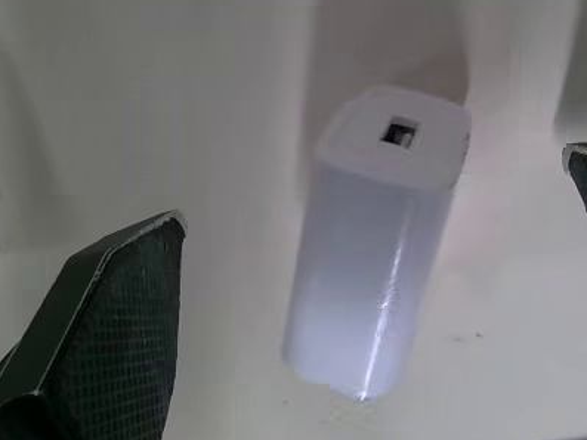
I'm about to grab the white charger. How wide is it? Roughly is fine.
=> 2 cm
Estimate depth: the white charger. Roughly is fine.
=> 9 cm
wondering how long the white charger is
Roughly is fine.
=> 5 cm
